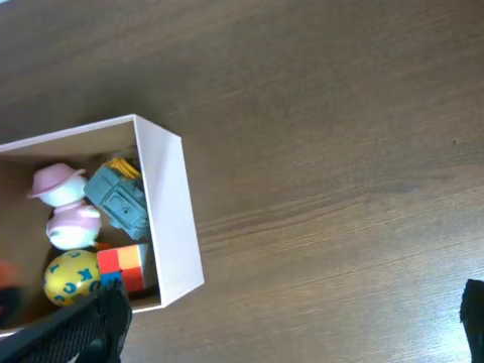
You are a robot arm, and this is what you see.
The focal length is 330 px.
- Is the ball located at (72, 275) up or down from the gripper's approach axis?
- down
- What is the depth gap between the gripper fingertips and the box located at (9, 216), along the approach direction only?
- 238 mm
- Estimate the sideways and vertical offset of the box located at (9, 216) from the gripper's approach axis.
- left: 312 mm / down: 116 mm
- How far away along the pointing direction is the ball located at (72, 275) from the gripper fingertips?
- 205 mm
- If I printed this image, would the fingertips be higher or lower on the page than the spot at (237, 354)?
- higher
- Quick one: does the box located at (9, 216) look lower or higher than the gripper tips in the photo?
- higher
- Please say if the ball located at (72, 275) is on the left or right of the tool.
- left
